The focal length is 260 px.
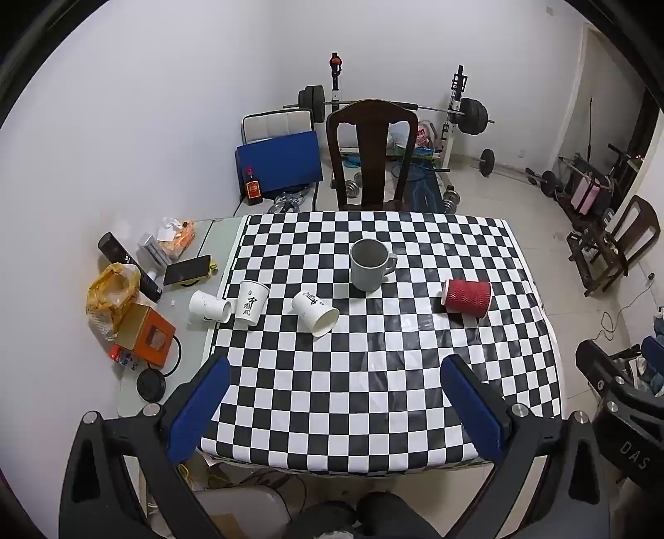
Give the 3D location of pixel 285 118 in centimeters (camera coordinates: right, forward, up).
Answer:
(-26.0, 114.1, 86.4)

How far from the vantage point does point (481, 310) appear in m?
0.487

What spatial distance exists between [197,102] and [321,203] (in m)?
0.935

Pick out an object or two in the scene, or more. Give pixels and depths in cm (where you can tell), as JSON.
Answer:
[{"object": "phone", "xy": [187, 269], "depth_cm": 63.4}, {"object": "white paper cup", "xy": [316, 312], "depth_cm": 49.5}, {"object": "checkered tablecloth", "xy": [374, 394], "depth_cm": 45.9}, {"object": "yellow bag", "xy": [112, 290]}, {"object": "dark wooden chair", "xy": [372, 157], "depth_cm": 105.5}, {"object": "red ribbed paper cup", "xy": [467, 297], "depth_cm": 49.6}]

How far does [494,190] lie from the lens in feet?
6.500

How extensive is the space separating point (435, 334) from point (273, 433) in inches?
15.54

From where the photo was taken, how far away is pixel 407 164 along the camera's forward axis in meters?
1.099

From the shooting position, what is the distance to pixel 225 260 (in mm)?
672

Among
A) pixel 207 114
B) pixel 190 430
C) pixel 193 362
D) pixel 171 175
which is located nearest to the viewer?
pixel 190 430

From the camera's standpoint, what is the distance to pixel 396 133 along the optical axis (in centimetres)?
175.5

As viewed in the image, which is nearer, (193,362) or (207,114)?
(193,362)

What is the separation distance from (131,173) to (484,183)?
2631mm

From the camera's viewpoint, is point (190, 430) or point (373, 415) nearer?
point (190, 430)

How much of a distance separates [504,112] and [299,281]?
255.8 centimetres

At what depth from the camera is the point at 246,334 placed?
0.545 m

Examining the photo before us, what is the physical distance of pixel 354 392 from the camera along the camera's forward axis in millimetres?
463

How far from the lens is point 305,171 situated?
1260 millimetres

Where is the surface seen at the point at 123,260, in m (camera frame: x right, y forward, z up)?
(-0.509, 0.460, 0.050)
